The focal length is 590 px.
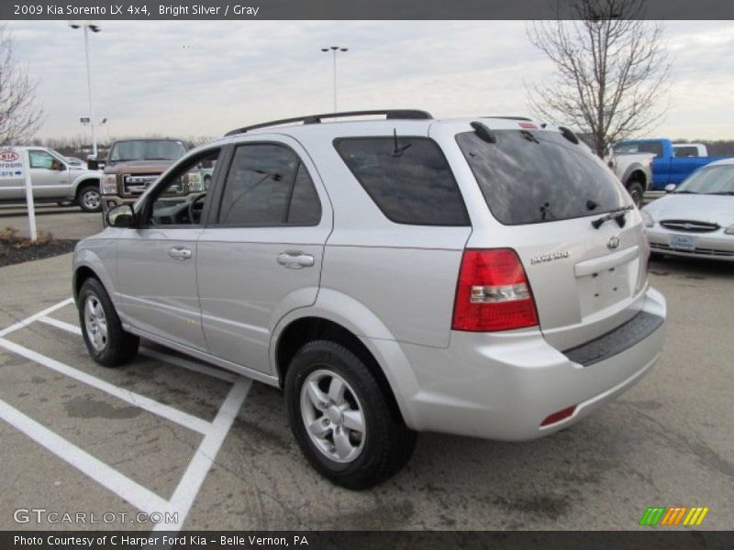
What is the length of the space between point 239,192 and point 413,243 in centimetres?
139

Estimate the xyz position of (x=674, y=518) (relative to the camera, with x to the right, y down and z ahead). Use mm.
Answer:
(1389, 1099, 2680)

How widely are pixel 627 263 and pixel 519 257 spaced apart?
0.90 m

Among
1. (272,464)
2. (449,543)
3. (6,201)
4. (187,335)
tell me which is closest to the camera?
(449,543)

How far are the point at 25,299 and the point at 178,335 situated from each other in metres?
4.46

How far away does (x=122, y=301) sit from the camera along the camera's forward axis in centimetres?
443

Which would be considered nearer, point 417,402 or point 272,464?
point 417,402

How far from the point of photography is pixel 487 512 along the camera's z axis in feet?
9.05

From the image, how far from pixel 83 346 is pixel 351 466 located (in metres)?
3.57

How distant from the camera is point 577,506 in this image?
2.78 metres

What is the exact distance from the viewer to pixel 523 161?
110 inches

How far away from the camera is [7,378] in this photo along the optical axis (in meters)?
4.61

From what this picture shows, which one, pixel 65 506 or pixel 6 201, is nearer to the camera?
pixel 65 506

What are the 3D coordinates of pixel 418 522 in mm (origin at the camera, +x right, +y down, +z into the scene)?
(235, 1122, 2693)

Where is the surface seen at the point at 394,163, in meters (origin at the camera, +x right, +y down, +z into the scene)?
(0.13, -0.52, 2.79)

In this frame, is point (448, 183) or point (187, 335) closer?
point (448, 183)

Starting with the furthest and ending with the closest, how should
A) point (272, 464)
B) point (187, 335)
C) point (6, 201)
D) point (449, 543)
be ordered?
point (6, 201), point (187, 335), point (272, 464), point (449, 543)

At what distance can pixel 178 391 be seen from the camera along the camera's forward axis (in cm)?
429

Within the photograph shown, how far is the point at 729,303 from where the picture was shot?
6.39 metres

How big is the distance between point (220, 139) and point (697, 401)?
353 cm

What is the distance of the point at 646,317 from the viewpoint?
10.4 ft

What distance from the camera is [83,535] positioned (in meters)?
2.66

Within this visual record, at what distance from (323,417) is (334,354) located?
393 millimetres
